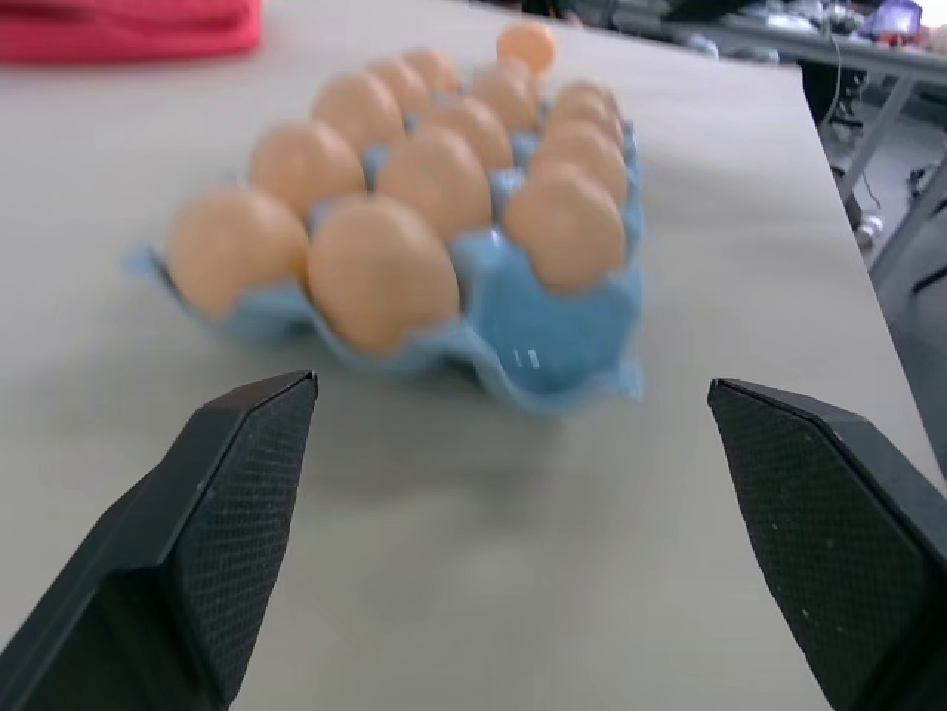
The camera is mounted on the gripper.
Operator: need width of the smooth tan-orange oval egg near column 238, row 243
Robot: 3.2 cm
Operator: If you measured straight from the light blue moulded egg carton near column 543, row 351 to the smooth tan-orange oval egg near column 238, row 243 with a ruler, what would you get?
Robot: 7.8 cm
Operator: For the light blue moulded egg carton near column 543, row 351 and the smooth tan-orange oval egg near column 238, row 243, which is farther from the camera?
Robot: the light blue moulded egg carton
